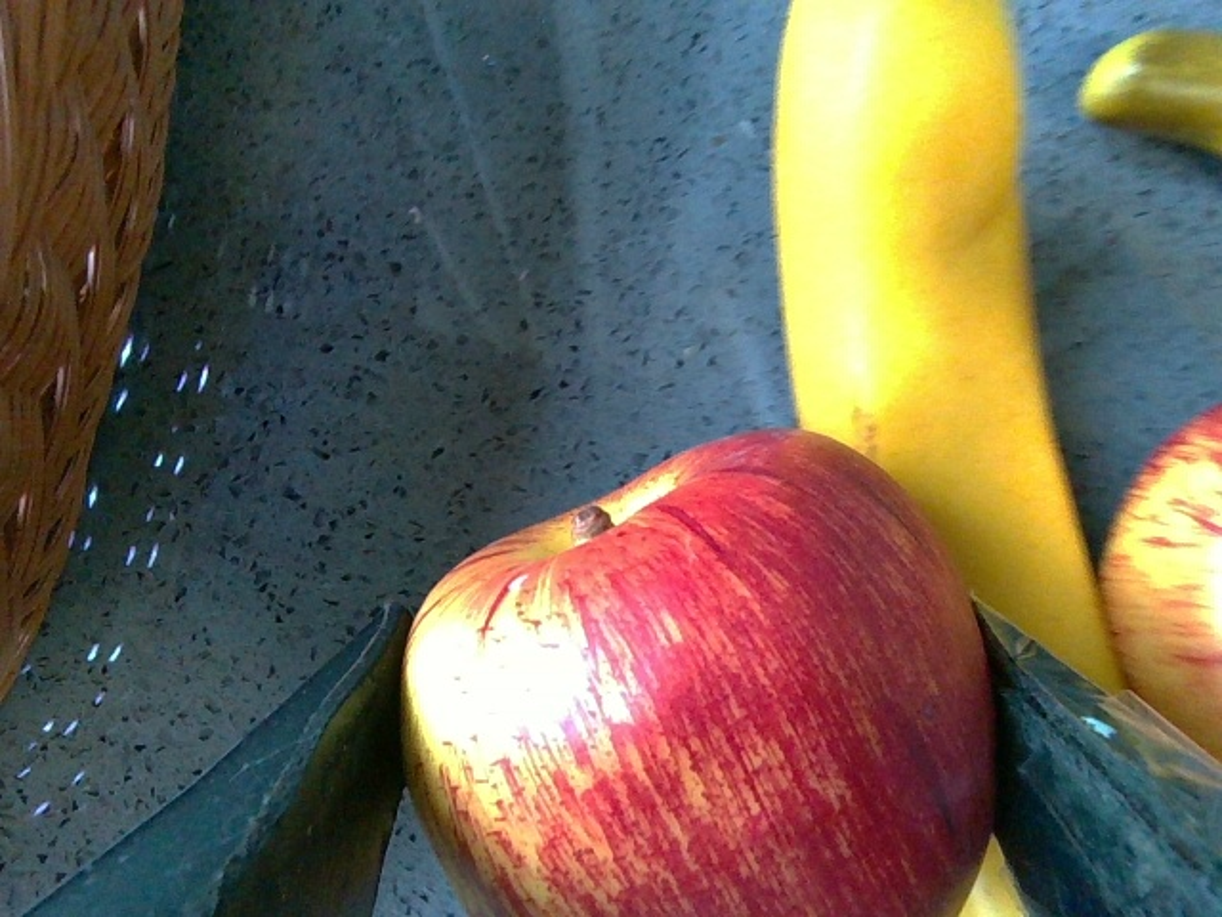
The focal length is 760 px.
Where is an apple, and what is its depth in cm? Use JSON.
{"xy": [697, 696], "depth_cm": 6.7}
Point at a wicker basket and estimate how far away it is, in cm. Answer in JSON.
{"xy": [86, 65], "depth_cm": 11.4}
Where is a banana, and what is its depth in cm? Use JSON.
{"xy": [1156, 85], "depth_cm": 14.6}
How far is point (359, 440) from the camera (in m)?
0.158
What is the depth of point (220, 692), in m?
0.151
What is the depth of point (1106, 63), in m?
0.149
